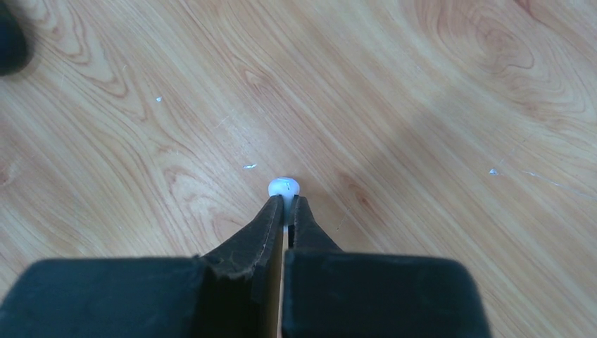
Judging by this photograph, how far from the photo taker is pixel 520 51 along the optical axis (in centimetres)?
14.8

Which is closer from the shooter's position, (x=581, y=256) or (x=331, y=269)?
(x=331, y=269)

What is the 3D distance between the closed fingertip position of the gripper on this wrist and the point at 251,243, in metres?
0.064

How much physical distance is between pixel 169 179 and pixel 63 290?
0.488ft

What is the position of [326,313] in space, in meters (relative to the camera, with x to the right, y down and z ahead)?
(0.003, 0.014, 0.030)

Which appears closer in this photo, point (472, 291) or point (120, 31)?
point (472, 291)

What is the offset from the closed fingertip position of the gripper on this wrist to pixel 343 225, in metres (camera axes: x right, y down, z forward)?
(0.032, 0.013, 0.014)

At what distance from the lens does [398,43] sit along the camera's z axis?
0.154m

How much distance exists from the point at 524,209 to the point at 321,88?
0.121 m

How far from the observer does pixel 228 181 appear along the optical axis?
0.168 metres

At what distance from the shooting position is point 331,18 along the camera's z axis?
6.18 inches

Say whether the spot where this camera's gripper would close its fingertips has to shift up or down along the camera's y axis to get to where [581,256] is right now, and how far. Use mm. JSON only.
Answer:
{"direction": "down", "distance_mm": 27}

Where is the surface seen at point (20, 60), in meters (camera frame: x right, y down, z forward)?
(-0.156, -0.061, 0.169)

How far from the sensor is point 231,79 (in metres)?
0.165

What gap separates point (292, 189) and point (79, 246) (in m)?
0.136

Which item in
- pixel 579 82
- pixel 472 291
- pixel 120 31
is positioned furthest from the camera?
pixel 120 31

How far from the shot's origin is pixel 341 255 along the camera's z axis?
33 mm

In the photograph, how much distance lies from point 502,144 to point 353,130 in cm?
7.5

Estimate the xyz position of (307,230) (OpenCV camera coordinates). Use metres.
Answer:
(0.004, 0.020, 0.096)

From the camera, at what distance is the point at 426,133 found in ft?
0.510

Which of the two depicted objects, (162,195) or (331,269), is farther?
(162,195)

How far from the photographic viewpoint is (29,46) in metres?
0.176

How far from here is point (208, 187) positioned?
6.68 inches

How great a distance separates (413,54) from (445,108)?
0.104ft

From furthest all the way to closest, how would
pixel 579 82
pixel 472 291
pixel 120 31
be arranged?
1. pixel 120 31
2. pixel 579 82
3. pixel 472 291

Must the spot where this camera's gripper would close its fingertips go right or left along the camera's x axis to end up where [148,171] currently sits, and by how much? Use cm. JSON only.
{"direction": "left", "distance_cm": 7.8}

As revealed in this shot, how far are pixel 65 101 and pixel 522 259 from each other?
0.879 feet
